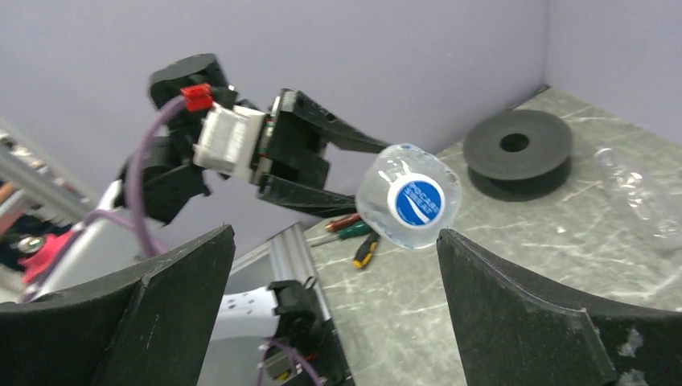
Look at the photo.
Q1. How distant is the spot at pixel (512, 364) from the spot at pixel (166, 192)? Use cm.
A1. about 33.8 centimetres

Q2. How much distance separates the camera from the spot at pixel (389, 39)? Use cm.
A2. about 67.5 centimetres

Q3. The spot at pixel (114, 88): less than 30 centimetres from camera? True or false?
A3. false

